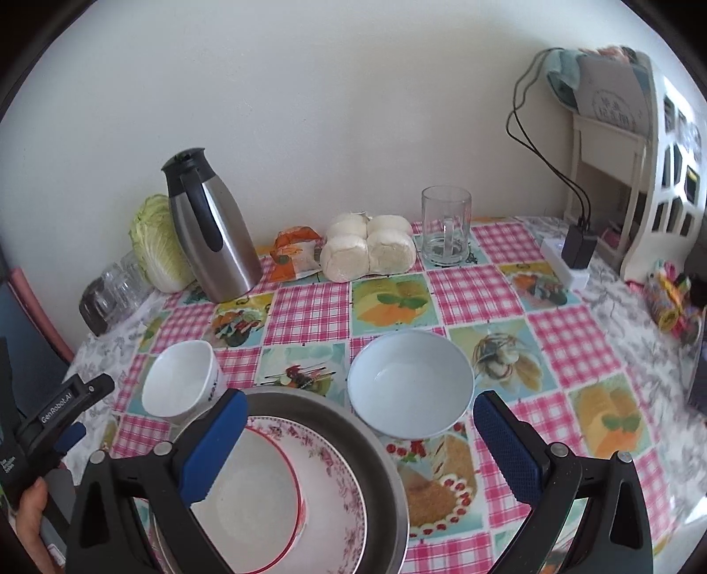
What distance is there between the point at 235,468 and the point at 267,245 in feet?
1.638

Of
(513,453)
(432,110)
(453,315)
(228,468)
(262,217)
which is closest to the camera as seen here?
(513,453)

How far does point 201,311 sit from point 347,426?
38.0cm

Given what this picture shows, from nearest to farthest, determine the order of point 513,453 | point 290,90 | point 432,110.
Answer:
point 513,453, point 290,90, point 432,110

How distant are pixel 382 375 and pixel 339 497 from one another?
0.415 ft

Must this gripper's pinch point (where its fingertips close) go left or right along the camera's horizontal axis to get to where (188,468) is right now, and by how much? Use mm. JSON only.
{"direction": "left", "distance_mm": 50}

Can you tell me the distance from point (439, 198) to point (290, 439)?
406mm

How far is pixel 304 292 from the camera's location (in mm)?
425

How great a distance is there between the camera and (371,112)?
423 mm

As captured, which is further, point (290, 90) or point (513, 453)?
point (290, 90)

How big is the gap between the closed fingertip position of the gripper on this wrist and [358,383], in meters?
0.119

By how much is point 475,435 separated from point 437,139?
0.530 meters

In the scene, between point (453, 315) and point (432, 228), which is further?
point (432, 228)

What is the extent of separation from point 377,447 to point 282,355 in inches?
7.83

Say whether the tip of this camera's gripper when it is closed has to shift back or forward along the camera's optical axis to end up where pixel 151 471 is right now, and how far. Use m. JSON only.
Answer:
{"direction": "back", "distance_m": 0.080}

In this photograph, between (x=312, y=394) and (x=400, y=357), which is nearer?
(x=312, y=394)

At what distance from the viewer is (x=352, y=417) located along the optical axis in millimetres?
205

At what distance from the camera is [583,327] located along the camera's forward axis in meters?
0.286

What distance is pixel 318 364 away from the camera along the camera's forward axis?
0.324m

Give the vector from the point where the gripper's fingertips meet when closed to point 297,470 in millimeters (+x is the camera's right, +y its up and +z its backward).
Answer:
(-54, -99, -71)

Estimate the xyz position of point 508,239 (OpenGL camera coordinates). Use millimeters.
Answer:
(293, 142, -461)

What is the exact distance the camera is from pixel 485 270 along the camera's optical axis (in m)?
0.407

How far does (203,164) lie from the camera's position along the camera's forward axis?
1.083 ft

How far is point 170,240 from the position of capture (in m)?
0.414

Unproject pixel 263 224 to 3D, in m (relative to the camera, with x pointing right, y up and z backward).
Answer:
(-0.219, 0.200, -0.571)

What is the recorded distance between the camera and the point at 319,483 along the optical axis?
7.38 inches

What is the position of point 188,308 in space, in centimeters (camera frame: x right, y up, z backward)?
(-33.6, 0.6, -45.9)
